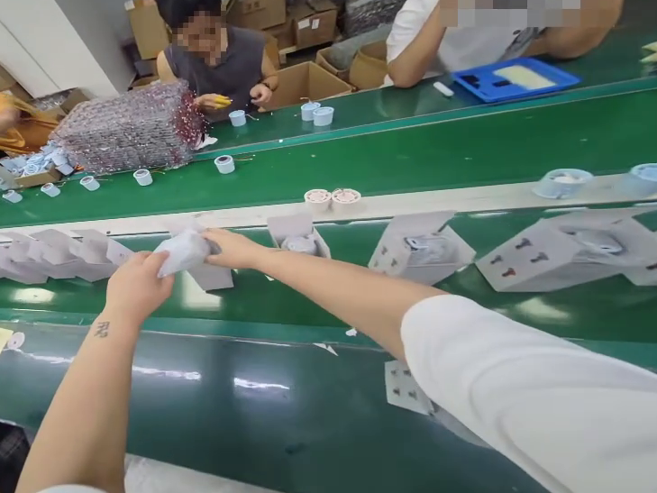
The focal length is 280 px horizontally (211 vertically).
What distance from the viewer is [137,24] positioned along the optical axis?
1890mm

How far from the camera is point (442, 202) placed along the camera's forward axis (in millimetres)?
819

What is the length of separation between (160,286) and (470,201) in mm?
717

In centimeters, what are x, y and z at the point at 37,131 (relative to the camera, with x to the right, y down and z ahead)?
(-154.8, -87.8, 104.3)

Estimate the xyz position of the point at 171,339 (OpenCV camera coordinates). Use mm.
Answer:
(-304, 272, 561)

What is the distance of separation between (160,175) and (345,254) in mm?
668

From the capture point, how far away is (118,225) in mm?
496

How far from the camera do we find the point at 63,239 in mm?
453

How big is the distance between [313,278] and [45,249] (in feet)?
1.910

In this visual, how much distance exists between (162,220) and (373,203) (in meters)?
0.489

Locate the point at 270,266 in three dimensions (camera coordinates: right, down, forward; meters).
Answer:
(-0.072, 0.038, 0.409)

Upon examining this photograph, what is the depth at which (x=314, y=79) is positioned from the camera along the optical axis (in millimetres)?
2016

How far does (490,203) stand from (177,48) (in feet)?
3.637

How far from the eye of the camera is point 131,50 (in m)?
2.299

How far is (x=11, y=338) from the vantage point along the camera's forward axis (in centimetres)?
50.3

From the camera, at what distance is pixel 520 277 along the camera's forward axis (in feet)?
2.230

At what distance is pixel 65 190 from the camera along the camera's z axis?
0.824m
